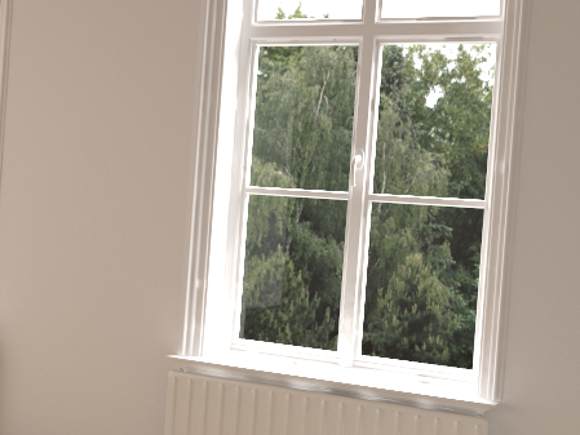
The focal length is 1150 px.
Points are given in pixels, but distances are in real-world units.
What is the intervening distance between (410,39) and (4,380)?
218 cm

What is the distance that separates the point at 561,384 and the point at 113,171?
189cm

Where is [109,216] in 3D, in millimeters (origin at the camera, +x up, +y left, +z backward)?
(5, 729, -4583)

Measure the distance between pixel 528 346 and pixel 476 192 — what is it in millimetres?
605

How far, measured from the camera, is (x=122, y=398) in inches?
179

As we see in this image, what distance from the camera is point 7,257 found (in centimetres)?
479

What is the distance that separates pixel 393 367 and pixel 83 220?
54.2 inches

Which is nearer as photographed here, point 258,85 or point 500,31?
point 500,31

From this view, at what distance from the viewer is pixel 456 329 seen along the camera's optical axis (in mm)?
4221

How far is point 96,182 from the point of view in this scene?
4611 millimetres

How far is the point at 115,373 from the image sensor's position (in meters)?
4.55

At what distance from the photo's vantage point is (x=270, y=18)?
4.54 metres

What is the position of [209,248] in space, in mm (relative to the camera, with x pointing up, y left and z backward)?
(-120, 311, -4433)

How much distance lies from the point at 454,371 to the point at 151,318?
1170mm

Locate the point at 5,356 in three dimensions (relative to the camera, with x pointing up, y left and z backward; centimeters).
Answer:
(-60, 121, -478)

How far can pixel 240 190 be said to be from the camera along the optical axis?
455 cm

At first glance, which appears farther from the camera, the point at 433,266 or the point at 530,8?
the point at 433,266

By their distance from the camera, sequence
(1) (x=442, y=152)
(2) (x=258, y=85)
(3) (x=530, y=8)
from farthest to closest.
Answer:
(2) (x=258, y=85) → (1) (x=442, y=152) → (3) (x=530, y=8)

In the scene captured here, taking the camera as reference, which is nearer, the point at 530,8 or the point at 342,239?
the point at 530,8

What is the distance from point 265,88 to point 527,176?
114cm

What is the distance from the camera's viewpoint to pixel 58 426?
4658 millimetres

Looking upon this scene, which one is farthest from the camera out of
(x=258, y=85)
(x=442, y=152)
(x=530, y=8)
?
(x=258, y=85)

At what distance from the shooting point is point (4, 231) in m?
4.79
